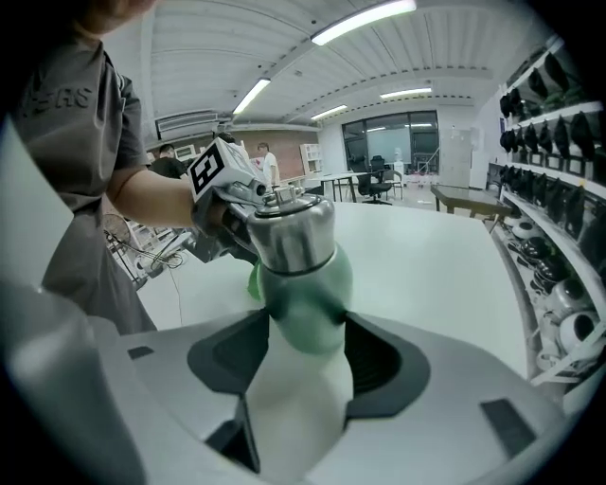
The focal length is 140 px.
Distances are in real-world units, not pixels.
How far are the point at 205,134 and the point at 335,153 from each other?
449.1 centimetres

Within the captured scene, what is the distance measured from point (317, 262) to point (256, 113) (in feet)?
15.870

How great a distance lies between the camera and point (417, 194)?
334.4cm

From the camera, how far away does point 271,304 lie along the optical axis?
0.095 meters

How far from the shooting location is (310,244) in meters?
0.074

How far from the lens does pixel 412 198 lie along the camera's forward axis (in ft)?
10.373

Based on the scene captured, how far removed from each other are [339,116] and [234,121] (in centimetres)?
374.6

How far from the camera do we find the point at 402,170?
3.920 m

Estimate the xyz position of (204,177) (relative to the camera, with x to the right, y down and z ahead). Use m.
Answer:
(-0.122, -0.076, 0.139)

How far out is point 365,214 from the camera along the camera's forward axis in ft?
1.406

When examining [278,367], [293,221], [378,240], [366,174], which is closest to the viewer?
[293,221]

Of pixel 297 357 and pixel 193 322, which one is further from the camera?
pixel 193 322

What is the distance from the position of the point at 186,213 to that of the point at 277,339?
0.663 feet

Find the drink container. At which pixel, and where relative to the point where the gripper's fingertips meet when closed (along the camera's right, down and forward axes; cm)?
(303,285), offset (0.5, -2.8, -2.5)

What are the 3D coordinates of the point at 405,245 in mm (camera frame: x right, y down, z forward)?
(192, 8, 247)

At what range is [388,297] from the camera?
0.537 feet

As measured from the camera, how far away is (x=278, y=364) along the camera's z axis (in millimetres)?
120

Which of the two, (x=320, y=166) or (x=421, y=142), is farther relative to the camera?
(x=320, y=166)
